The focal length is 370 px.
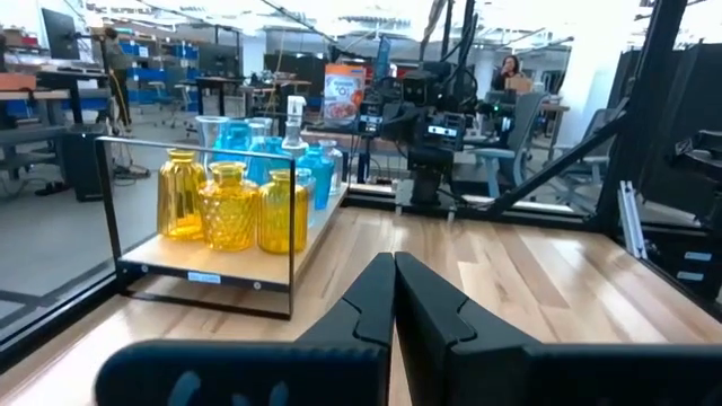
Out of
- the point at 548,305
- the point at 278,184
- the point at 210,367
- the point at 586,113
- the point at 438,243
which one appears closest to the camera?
the point at 210,367

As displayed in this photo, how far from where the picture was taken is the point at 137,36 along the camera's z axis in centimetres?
442.5

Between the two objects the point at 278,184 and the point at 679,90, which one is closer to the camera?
the point at 278,184

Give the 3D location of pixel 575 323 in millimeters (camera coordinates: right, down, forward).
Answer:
(253, 139, 431)

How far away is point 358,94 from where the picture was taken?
73.07 inches

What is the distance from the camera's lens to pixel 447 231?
2.247ft

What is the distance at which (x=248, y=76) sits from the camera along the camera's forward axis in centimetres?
436.5

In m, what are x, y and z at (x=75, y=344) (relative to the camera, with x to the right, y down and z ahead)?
(-0.270, 0.130, 0.338)

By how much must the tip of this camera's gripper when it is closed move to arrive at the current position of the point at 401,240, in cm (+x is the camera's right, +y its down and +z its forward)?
(5.4, 4.0, 51.9)

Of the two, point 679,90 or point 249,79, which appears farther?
point 249,79

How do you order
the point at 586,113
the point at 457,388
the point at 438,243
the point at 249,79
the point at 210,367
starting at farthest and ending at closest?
1. the point at 249,79
2. the point at 586,113
3. the point at 438,243
4. the point at 457,388
5. the point at 210,367

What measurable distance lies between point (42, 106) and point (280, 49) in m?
2.339

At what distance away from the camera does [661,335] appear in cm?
42.2

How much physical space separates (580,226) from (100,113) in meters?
4.646

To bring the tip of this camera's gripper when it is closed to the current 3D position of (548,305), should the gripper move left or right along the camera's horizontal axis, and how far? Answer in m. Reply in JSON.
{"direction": "right", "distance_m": 0.229}

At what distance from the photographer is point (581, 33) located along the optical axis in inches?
146.68

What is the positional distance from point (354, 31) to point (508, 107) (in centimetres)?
258.7

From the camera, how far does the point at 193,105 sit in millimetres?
4738

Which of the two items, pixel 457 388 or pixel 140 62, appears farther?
pixel 140 62

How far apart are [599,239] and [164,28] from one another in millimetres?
5289

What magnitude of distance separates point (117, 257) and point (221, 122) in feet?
0.744

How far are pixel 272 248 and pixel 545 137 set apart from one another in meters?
4.500

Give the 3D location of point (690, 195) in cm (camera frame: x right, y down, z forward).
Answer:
(301.8, -9.7, 332.7)

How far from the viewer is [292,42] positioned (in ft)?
13.635

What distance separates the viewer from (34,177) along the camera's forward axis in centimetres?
342.6

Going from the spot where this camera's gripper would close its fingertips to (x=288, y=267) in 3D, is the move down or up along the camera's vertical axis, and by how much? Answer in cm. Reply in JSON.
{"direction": "down", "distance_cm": 5.1}

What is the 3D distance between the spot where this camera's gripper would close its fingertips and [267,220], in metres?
0.351
